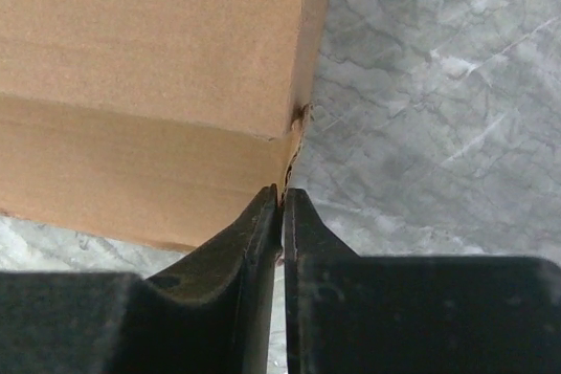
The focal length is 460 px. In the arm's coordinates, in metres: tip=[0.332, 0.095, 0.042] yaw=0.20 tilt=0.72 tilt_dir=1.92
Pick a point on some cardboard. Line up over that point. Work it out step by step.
Cardboard: at (87, 28)
Spot straight below the gripper: (297, 176)
Gap right in the picture ≈ -0.044 m
Gap up in the picture ≈ 0.053 m
Picture right, in the arm's axes = (cos(yaw), sin(yaw)) = (cos(0.20), sin(0.20)) = (0.980, 0.199)
Picture up, in the arm's axes = (-sin(yaw), cos(yaw)) = (-0.199, 0.980)
Move = gap right × picture right + gap up × picture up = -0.044 × (0.980, 0.199) + 0.053 × (-0.199, 0.980) = (-0.054, 0.043) m
New position = tip + move = (0.332, 0.095) + (-0.054, 0.043) = (0.278, 0.138) m
Distance to move = √((-0.054)² + 0.043²) = 0.069 m
Lined up already (within 0.02 m)? 0.069 ≥ 0.02, so no
